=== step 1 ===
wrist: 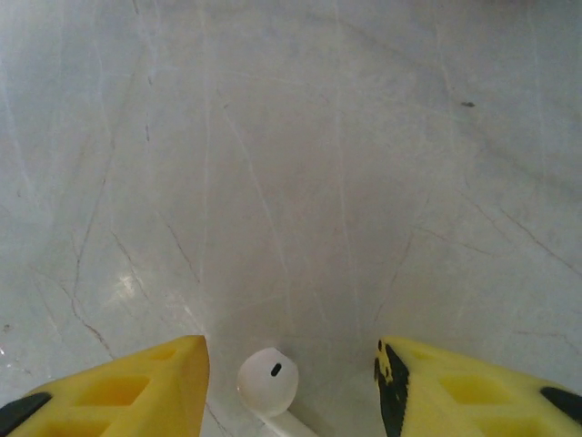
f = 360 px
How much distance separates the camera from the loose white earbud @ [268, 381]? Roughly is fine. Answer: 95 mm.
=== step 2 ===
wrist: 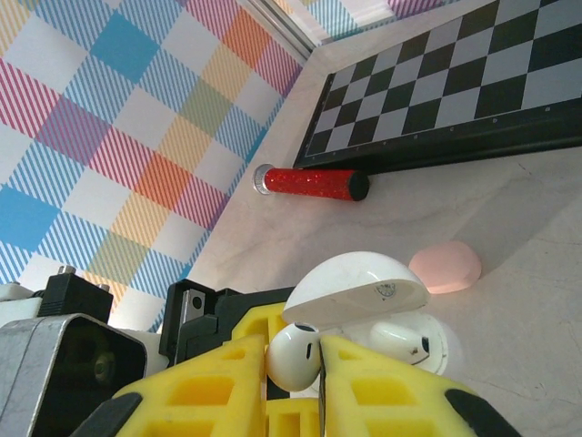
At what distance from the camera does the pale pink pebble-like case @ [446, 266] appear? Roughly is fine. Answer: 308 mm.
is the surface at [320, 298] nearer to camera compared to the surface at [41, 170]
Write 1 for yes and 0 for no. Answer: 1
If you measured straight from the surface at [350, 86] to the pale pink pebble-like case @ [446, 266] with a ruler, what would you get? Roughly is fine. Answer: 317 mm.
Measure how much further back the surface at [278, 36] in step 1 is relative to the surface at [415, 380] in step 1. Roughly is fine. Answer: 31 mm.
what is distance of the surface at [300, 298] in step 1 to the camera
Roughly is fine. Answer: 98 mm.
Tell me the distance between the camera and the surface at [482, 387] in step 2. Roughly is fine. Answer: 270 mm.
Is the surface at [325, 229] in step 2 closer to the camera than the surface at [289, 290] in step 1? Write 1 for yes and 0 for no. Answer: 0
